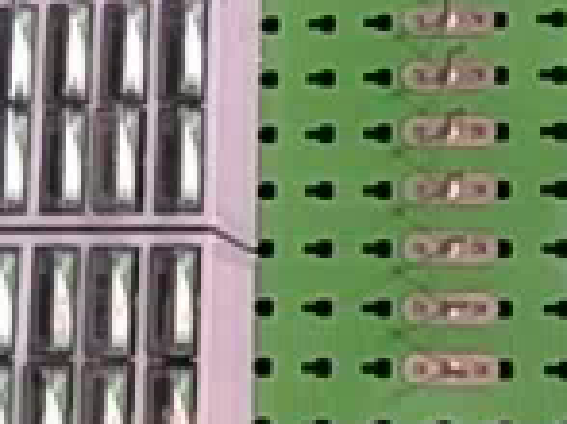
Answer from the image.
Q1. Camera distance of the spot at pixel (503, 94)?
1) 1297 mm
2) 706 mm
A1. 2

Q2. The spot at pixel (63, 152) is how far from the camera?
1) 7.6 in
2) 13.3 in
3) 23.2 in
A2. 3

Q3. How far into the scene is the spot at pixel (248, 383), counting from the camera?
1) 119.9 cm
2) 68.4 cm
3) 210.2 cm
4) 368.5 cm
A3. 2

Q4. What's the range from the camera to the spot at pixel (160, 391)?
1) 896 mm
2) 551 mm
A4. 2

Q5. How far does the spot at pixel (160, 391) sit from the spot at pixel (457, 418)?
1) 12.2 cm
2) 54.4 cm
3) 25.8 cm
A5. 3

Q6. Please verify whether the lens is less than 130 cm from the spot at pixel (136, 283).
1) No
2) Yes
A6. 2

